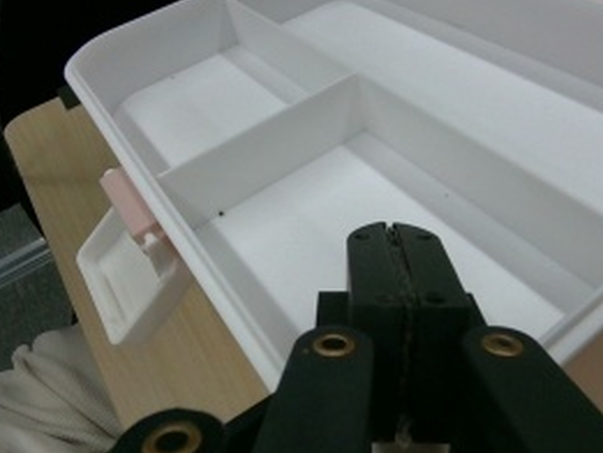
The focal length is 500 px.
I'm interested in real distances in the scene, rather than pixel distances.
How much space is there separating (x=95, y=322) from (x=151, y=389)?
0.193 ft

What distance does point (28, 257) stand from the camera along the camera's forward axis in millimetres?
1239

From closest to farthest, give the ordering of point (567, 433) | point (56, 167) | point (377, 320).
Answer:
point (567, 433), point (377, 320), point (56, 167)

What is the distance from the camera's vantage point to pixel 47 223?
354mm

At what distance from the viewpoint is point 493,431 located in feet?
0.194

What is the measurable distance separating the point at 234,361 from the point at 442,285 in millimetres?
187

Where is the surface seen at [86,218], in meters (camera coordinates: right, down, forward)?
(-0.143, -0.005, 0.349)

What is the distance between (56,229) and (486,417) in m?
0.341

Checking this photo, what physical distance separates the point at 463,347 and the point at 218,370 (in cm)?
19.6

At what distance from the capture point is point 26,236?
4.260 ft

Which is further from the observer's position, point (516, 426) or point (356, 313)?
point (356, 313)

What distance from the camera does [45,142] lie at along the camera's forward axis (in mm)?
426

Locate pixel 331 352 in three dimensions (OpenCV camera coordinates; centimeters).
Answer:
(0.4, 1.8, 7.0)

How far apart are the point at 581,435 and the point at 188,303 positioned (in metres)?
0.245

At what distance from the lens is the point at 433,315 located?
7.5 cm

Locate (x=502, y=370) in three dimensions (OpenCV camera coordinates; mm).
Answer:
(27, 19, 64)

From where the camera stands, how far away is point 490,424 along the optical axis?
0.060 meters

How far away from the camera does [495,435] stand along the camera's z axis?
0.191 feet

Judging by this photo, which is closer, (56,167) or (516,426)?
(516,426)

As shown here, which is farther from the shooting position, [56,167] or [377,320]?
[56,167]

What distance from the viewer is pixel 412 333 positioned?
0.077 metres

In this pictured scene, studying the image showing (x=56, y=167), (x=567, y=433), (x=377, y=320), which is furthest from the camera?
(x=56, y=167)
